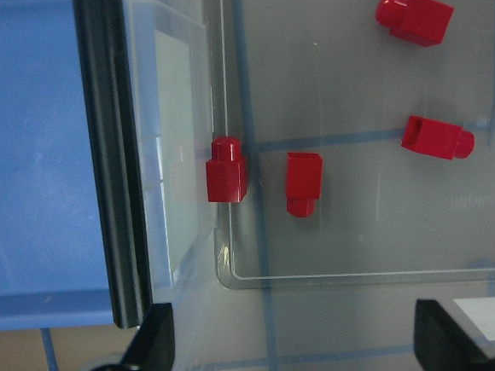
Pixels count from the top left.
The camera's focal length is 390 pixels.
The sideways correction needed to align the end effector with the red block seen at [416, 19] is 11.8 cm to the right.
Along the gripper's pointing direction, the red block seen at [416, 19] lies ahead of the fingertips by 18.8 cm.
